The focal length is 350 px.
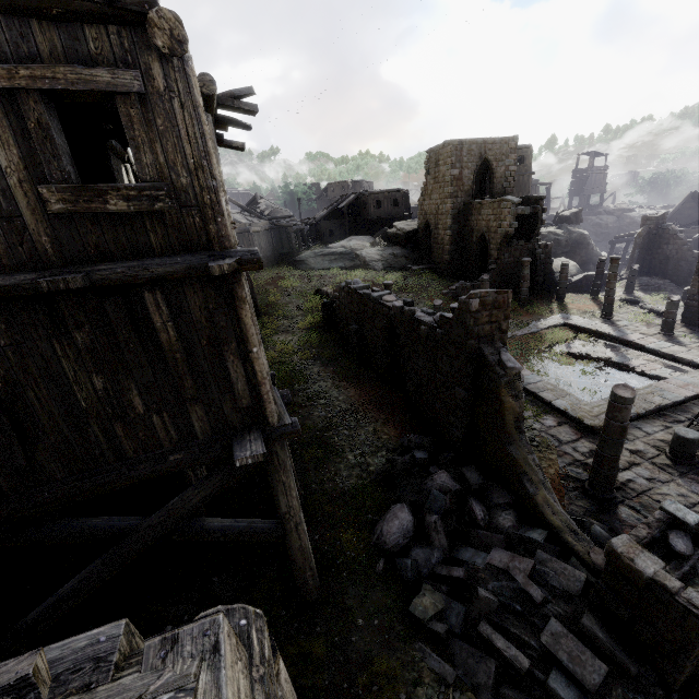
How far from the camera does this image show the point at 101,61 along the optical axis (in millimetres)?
3848

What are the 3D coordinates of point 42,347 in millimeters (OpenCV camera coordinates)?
(-3852, -21, 4379)

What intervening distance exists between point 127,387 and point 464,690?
24.3ft

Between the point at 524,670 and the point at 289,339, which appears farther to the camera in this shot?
the point at 289,339

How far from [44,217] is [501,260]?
1056 inches

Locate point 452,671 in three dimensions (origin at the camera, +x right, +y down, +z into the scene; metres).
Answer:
(1.79, 5.59, 6.08)

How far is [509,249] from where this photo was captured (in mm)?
25984

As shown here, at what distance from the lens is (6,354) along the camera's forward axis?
4.27m

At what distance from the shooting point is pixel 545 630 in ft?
19.9

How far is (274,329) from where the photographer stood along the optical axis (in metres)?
23.0

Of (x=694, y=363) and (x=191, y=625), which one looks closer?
(x=191, y=625)

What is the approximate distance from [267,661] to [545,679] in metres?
6.26

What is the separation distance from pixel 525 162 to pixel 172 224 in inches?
1850

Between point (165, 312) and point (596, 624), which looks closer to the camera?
point (165, 312)

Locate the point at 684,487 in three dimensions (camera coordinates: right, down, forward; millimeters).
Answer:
(9496, 3919, 9914)

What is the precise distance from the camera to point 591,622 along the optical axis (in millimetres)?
6121

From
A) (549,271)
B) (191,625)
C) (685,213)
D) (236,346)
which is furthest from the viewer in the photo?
(685,213)

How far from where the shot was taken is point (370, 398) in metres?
15.1

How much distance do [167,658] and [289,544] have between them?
5.31 meters

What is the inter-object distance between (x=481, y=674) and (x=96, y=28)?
34.6 feet

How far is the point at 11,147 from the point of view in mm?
3791

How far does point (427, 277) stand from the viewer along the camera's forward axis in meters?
29.1

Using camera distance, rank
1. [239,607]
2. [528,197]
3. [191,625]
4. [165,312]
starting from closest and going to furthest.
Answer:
[191,625] < [239,607] < [165,312] < [528,197]
